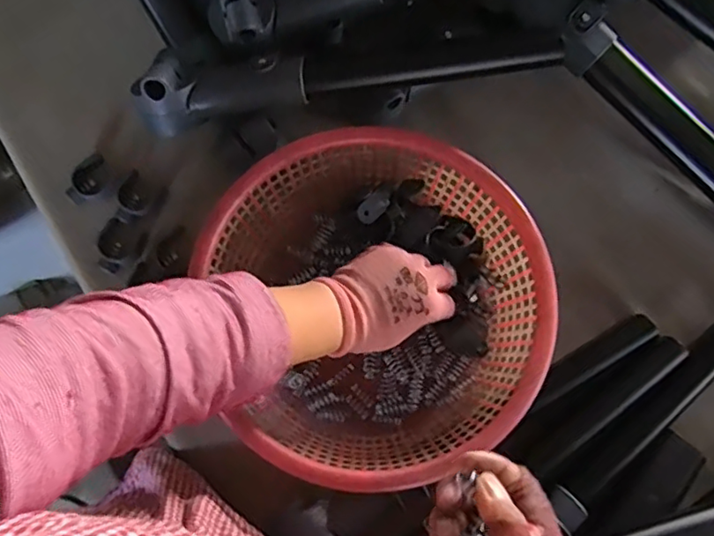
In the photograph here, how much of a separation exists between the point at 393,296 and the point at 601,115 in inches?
13.04

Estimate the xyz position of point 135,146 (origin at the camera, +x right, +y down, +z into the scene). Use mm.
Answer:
(-230, -126, 610)

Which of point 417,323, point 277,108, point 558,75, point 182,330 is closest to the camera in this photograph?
point 182,330

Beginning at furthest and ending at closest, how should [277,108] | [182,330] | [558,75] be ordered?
1. [558,75]
2. [277,108]
3. [182,330]

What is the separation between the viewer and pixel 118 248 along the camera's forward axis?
0.59 metres

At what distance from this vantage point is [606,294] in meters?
0.59

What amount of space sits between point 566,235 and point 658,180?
11.9 cm

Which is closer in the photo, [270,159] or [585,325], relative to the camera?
[270,159]

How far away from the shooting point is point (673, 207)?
616 mm

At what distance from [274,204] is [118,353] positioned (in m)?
0.27

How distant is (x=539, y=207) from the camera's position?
2.008 feet

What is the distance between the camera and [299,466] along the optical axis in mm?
458

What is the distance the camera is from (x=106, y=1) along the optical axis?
2.076 ft

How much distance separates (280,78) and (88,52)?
257 millimetres

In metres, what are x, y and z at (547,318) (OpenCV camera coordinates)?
(0.159, 0.042, 0.491)

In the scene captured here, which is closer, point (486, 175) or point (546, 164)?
point (486, 175)

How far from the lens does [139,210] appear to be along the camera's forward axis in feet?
1.95

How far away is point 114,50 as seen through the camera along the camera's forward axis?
2.108 feet

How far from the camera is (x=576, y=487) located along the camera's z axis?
51.1 centimetres

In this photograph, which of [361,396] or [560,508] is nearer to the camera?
[560,508]

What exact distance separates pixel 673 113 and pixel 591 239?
15.0 centimetres

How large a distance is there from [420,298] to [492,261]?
118 millimetres

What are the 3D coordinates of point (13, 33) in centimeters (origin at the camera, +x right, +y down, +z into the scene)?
(-37.0, -25.3, 63.4)
